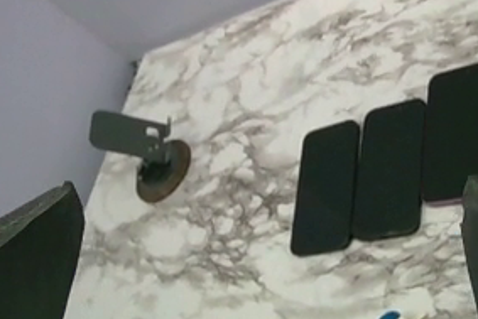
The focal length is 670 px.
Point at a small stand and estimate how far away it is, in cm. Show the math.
Pixel: (114, 130)
Edge pixels: (111, 111), (178, 185)
Apparent size = sqrt((178 - 111)**2 + (185 - 111)**2) = 100 px
True size ~ 12.5 cm
Depth = focal length * true size / apparent size = 670 * 12.5 / 100 = 83.8 cm
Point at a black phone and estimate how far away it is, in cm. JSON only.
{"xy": [458, 130], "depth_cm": 61.7}
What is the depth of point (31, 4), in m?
1.01
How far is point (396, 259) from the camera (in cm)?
59.3
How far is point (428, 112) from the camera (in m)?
0.65
